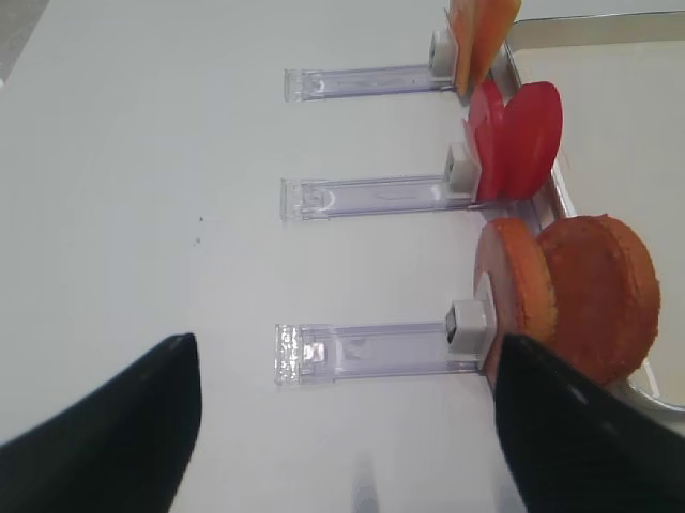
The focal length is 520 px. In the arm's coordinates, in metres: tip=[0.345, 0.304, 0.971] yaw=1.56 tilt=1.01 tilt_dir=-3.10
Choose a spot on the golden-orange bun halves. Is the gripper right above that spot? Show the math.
Golden-orange bun halves: at (573, 299)
Going straight down, the gripper lands at: (376, 505)
Gap right in the picture ~ 0.112 m
Gap up in the picture ~ 0.087 m
Picture right, in the arm's axes = (cos(yaw), sin(yaw)) = (cos(1.56), sin(1.56)) = (0.011, 1.000)
Picture up, in the arm's axes = (-sin(yaw), cos(yaw)) = (-1.000, 0.011)
Move = gap right * picture right + gap up * picture up = 0.112 * (0.011, 1.000) + 0.087 * (-1.000, 0.011) = (-0.086, 0.113) m
Goal = tip + move = (0.345, 0.304) + (-0.086, 0.113) = (0.259, 0.417) m
Distance to move = sqrt((-0.086)**2 + 0.113**2) = 0.142 m
Lined up (within 0.02 m)? 0.142 >= 0.02, so no
